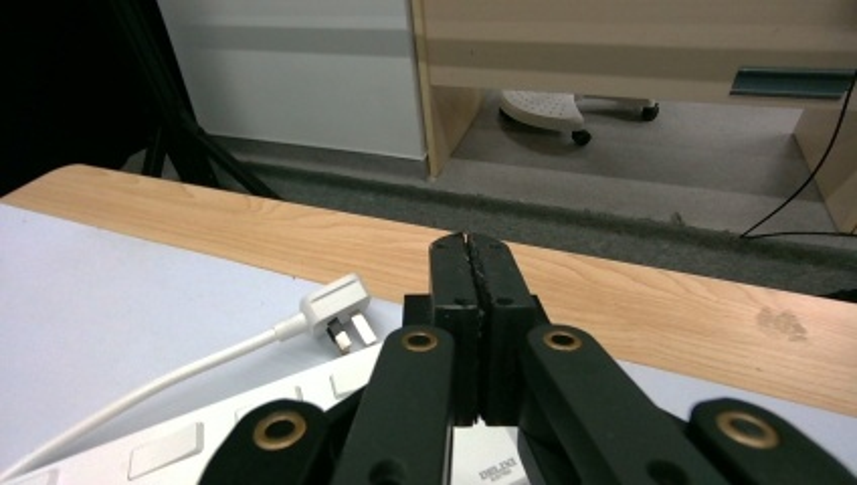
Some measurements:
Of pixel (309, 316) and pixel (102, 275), pixel (102, 275) is lower.
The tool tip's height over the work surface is 4.9 in.
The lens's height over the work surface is 7.9 in.
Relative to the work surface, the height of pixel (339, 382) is 1.0 in.
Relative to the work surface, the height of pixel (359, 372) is 1.0 in.
